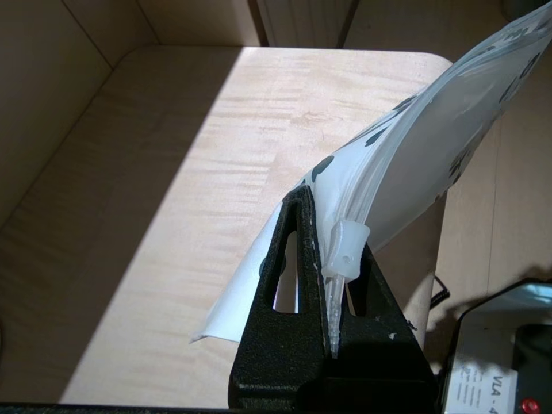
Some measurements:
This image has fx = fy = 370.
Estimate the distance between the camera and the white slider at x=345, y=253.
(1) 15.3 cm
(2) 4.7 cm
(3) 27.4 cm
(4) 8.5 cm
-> 4
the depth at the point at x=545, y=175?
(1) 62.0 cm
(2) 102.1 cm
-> 2
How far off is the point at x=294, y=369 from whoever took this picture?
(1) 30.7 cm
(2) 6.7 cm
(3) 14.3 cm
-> 2
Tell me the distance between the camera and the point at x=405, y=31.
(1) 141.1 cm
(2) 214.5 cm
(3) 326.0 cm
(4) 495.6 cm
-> 1
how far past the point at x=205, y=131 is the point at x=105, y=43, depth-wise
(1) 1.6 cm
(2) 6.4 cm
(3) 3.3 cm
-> 2
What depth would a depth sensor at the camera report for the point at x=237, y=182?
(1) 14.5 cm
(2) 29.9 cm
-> 2
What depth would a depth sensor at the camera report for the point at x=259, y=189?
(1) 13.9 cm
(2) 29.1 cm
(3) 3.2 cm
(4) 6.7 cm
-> 2
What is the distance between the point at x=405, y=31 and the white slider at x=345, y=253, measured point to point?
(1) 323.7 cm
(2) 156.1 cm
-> 2
